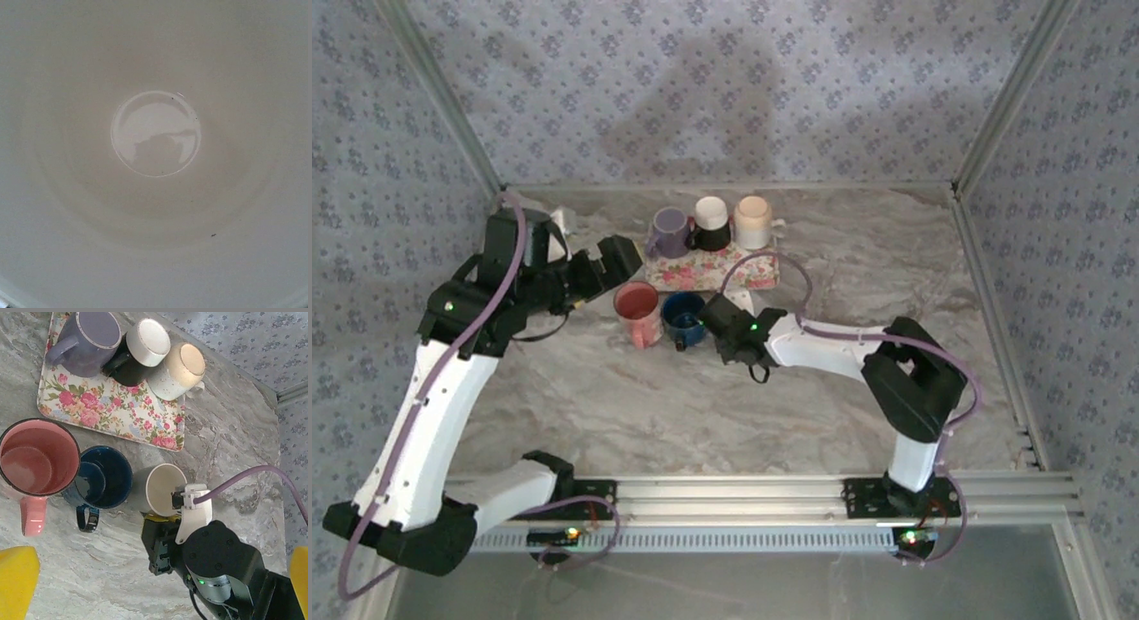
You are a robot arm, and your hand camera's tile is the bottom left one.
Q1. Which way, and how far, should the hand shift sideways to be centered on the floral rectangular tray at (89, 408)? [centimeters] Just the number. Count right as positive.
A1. -12.9

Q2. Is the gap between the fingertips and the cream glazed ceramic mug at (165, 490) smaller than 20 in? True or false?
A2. true

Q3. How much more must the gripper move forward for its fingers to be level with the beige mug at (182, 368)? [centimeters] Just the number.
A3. 42.8

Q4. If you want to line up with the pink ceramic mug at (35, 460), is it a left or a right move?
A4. left

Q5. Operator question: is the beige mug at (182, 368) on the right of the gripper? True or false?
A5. true

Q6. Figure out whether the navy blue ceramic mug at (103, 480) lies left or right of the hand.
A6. left

